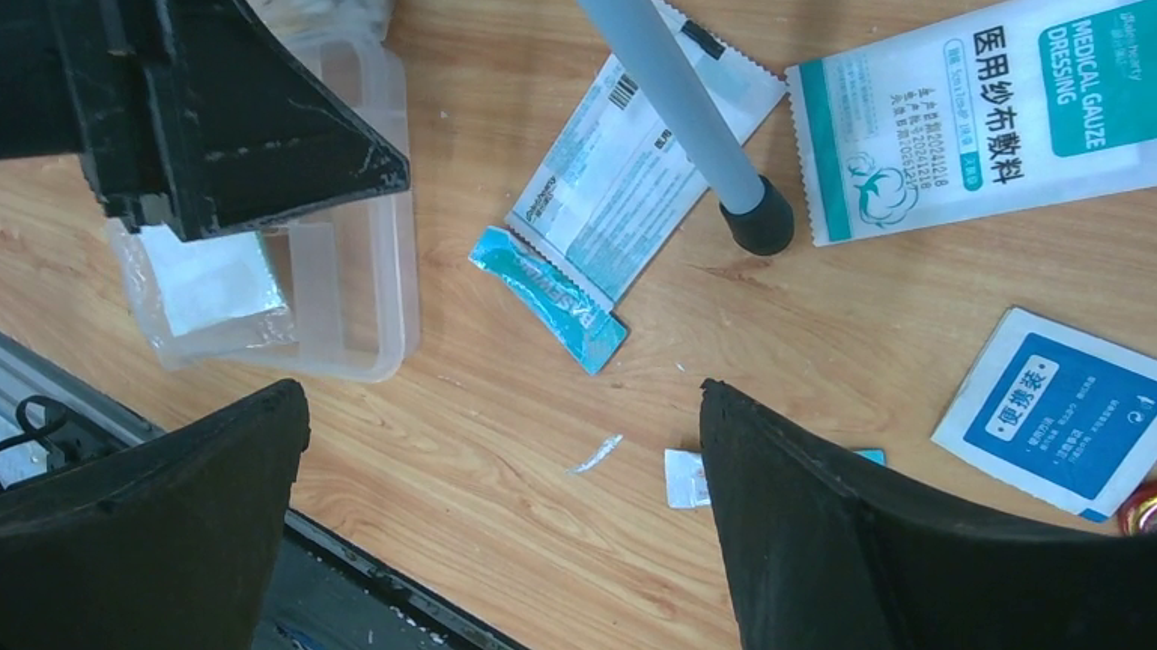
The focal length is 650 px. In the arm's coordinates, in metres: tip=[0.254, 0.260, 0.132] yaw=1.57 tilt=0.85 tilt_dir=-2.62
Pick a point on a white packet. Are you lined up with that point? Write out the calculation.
White packet: at (990, 115)
Spot straight below the gripper: (658, 319)
Offset right in the image ≈ 0.099 m
Offset up in the image ≈ 0.069 m
Image right, in the arm's axes = (cos(yaw), sin(yaw)) = (cos(1.57), sin(1.57)) = (0.001, 1.000)
Image up, in the arm's axes = (-sin(yaw), cos(yaw)) = (-1.000, 0.001)
Move = offset right * image right + offset up * image up = 0.099 * (0.001, 1.000) + 0.069 * (-1.000, 0.001) = (-0.069, 0.099) m
Goal = tip + move = (0.254, 0.260) + (-0.069, 0.099) = (0.185, 0.359) m
Distance to move = sqrt((-0.069)^2 + 0.099^2) = 0.121 m
Lined up (within 0.02 m)? 0.121 >= 0.02, so no
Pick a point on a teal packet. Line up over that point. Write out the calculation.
Teal packet: at (587, 330)
Spot straight below the gripper: (658, 319)
Offset right in the image ≈ -0.028 m
Offset up in the image ≈ -0.006 m
Image right, in the arm's axes = (cos(yaw), sin(yaw)) = (cos(1.57), sin(1.57)) = (0.001, 1.000)
Image up, in the arm's axes = (-sin(yaw), cos(yaw)) = (-1.000, 0.001)
Move = offset right * image right + offset up * image up = -0.028 * (0.001, 1.000) + (-0.006) * (-1.000, 0.001) = (0.006, -0.028) m
Goal = tip + move = (0.254, 0.260) + (0.006, -0.028) = (0.260, 0.232) m
Distance to move = sqrt(0.006^2 + (-0.028)^2) = 0.029 m
Lined up before the move (within 0.02 m)? 0.029 >= 0.02, so no
